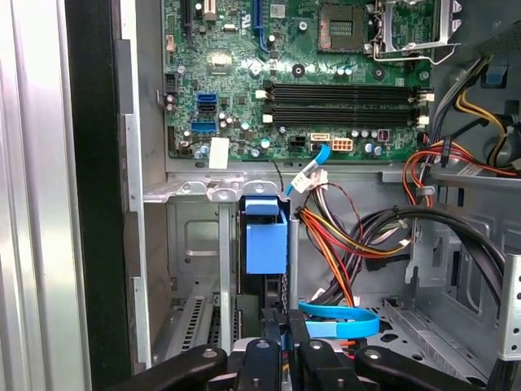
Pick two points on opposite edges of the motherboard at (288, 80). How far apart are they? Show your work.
Actual size ≈ 24.0 cm
Edges: (165, 80), (428, 80)
Apparent size = 428 - 165 = 263 px
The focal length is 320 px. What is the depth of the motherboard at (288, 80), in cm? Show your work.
Depth = focal length · actual size / apparent size = 320 · 24.0 / 263 = 29.2 cm
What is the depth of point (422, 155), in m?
0.287
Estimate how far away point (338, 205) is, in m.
0.319
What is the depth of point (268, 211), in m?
0.159
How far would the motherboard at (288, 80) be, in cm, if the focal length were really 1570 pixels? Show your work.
Depth = focal length · actual size / apparent size = 1570 · 24.0 / 263 = 143.3 cm
